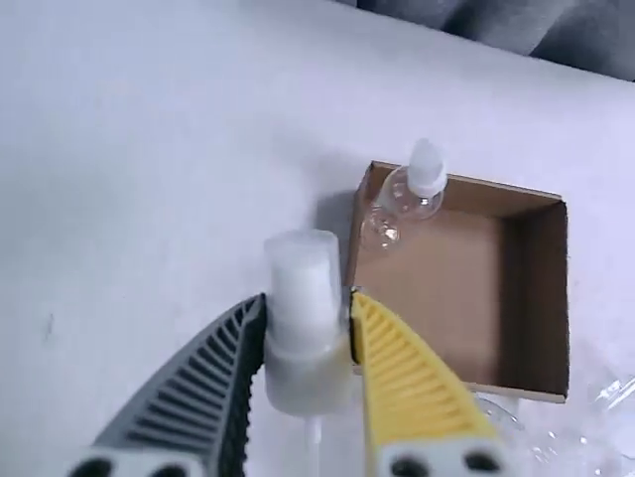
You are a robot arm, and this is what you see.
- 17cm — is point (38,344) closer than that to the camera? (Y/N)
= N
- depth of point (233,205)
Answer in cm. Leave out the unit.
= 37.4
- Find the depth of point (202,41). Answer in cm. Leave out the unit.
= 42.3
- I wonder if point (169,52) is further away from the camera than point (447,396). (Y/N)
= Y
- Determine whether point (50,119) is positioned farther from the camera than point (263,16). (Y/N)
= N
